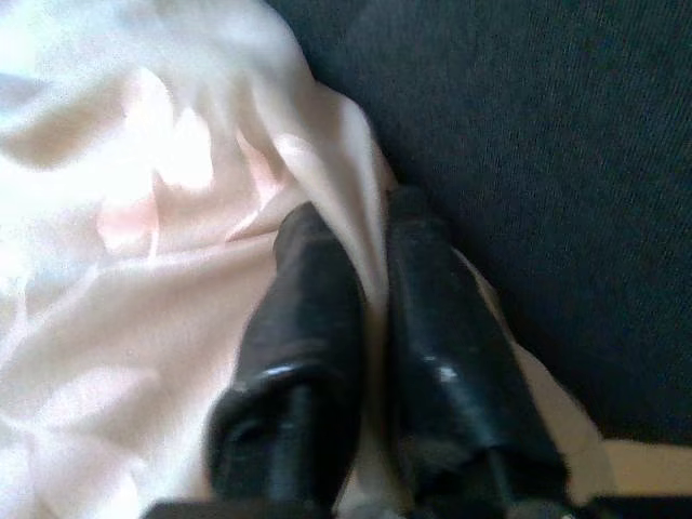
Is distance camera to the spot at 110,245 smaller than 20 centimeters?
[A] Yes
[B] No
Answer: [A] Yes
Say how far the spot at 102,67 is from the spot at 187,242.
[A] 16.9 centimeters
[B] 2.3 centimeters
[C] 4.5 centimeters
[D] 8.7 centimeters
Answer: [C] 4.5 centimeters
How far off is the spot at 187,242 from whoever took this picture?
[A] 3.3 centimeters
[B] 9.0 centimeters
[C] 14.9 centimeters
[D] 5.5 centimeters
Answer: [B] 9.0 centimeters
Give me the depth of the spot at 102,67.
[A] 9.7 centimeters
[B] 3.4 centimeters
[C] 6.8 centimeters
[D] 4.8 centimeters
Answer: [A] 9.7 centimeters
How far back from the lens is the spot at 273,123?
[A] 15.6 centimeters
[B] 8.6 centimeters
Answer: [B] 8.6 centimeters
What distance separates the spot at 261,234 from the camera?
[A] 9.1 centimeters
[B] 6.4 centimeters
[C] 12.9 centimeters
Answer: [A] 9.1 centimeters
